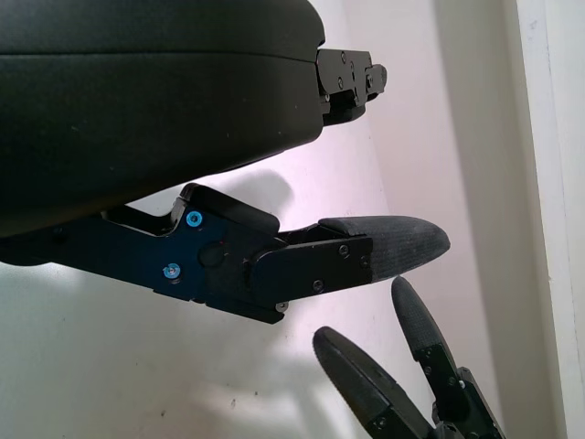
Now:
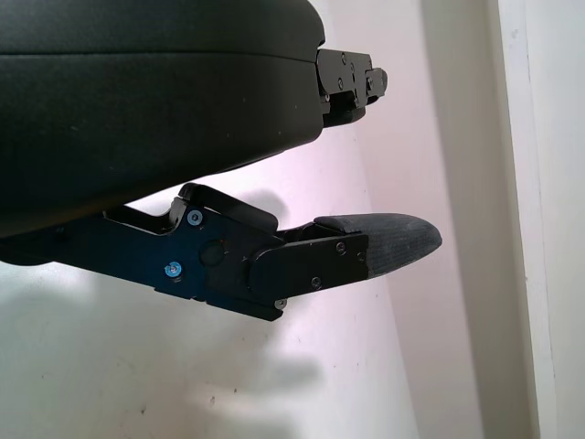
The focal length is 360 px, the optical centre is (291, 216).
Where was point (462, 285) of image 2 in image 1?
[481, 287]
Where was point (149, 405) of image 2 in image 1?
[169, 407]
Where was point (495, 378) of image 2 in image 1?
[518, 383]
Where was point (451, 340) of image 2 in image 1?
[470, 344]
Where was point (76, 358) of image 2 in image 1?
[95, 356]
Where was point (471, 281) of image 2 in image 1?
[490, 282]
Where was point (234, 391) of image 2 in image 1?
[255, 394]
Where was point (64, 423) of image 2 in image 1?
[83, 424]
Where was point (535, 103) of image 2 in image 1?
[555, 97]
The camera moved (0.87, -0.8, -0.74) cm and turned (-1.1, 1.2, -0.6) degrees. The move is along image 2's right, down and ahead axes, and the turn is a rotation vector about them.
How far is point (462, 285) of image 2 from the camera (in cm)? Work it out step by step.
Same point in image 1: (481, 287)
Lens distortion: small
Corrected for the turn = (481, 287) rotated by (1.1, -1.2, 0.6) degrees = (470, 281)
Shift in x = 470 - 462 = 8 px, too small to triangulate
Depth ≈ 50.8 cm
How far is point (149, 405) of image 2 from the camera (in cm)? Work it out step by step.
Same point in image 1: (169, 407)
Lens distortion: small
Corrected for the turn = (169, 407) rotated by (1.1, -1.2, 0.6) degrees = (160, 398)
Shift in x = 160 - 149 = 11 px
Pixels from centre = 160 - 291 = -131 px
Depth = (focal length * move right - pixels from centre * move ahead) / shift = (360 * 0.87 - (-131) * (-0.74)) / 11 = (313.2 - 96.94) / 11 = 216.26 / 11 = 19.7 cm
